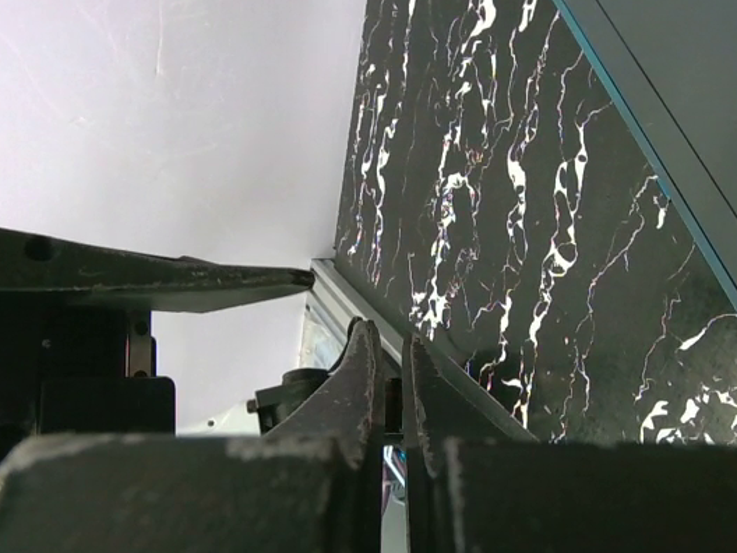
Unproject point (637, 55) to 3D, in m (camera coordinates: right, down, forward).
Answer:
(0.132, -0.109, 0.258)

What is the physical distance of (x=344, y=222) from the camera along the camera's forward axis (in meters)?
0.70

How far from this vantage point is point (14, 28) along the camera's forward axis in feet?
1.84

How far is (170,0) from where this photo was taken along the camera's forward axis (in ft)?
1.97

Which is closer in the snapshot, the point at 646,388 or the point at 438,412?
the point at 438,412

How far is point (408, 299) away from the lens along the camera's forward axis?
0.56 m

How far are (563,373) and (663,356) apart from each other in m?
0.08

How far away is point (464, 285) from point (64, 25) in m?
0.49

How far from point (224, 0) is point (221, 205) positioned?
0.24 metres

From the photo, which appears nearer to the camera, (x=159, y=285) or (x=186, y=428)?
(x=159, y=285)

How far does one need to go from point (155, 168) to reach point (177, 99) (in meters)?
0.09

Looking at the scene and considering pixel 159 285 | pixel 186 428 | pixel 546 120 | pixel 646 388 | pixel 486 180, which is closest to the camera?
pixel 159 285

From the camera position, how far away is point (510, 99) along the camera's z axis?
40.7cm

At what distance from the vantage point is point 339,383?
0.335 ft

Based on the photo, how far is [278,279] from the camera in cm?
17.6

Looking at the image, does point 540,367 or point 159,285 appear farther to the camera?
point 540,367

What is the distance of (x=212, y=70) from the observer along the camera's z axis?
644 millimetres

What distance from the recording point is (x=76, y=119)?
61.2cm

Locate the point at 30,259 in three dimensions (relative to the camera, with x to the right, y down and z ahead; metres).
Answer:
(-0.102, -0.005, 0.171)

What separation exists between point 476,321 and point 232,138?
404 mm

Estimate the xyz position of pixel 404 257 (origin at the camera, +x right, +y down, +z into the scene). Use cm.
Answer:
(3.7, -1.9, 56.2)

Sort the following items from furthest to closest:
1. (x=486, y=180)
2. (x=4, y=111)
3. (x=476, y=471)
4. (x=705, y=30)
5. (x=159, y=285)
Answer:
(x=4, y=111) > (x=486, y=180) > (x=705, y=30) > (x=159, y=285) > (x=476, y=471)

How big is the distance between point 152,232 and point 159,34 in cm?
23.1
